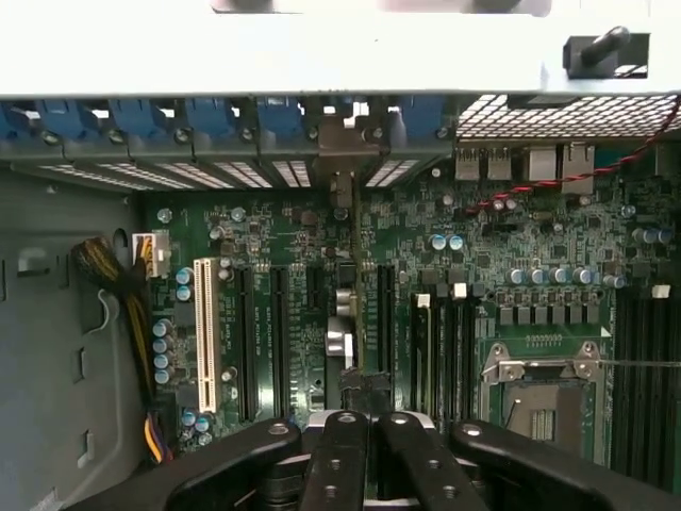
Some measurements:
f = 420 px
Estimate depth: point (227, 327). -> 24.2 cm, roughly.
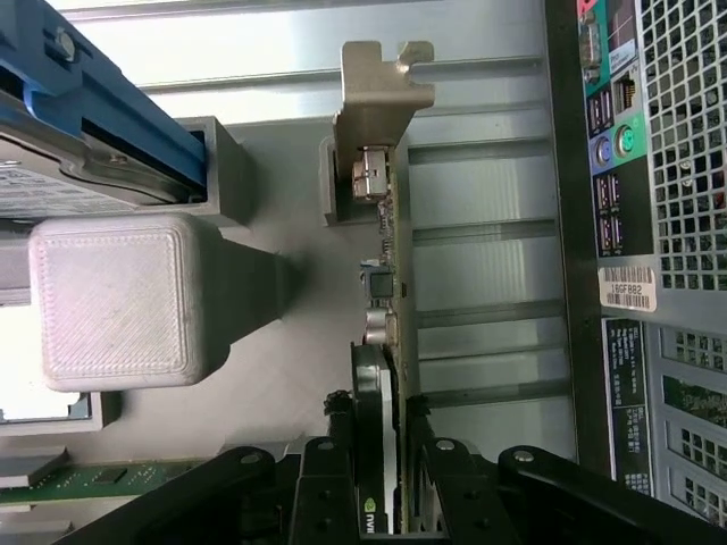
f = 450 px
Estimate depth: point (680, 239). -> 15.1 cm, roughly.
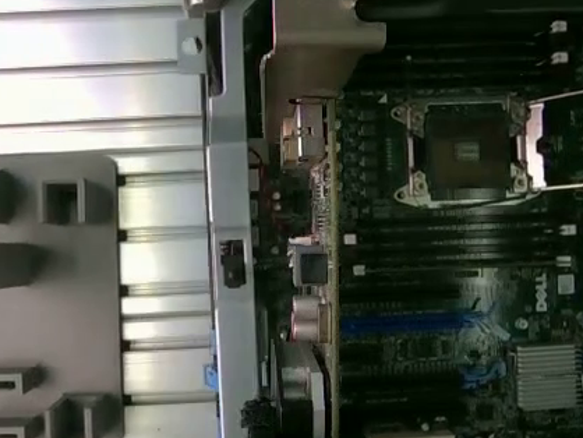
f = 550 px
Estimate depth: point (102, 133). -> 39.5 cm, roughly.
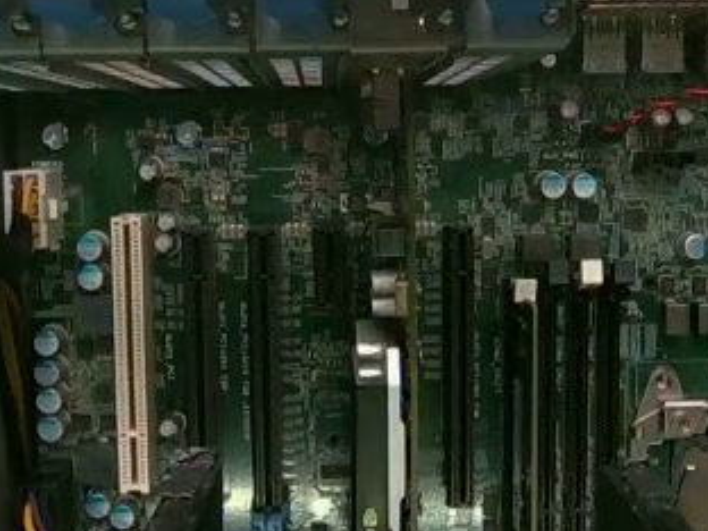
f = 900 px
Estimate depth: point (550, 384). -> 28.8 cm, roughly.
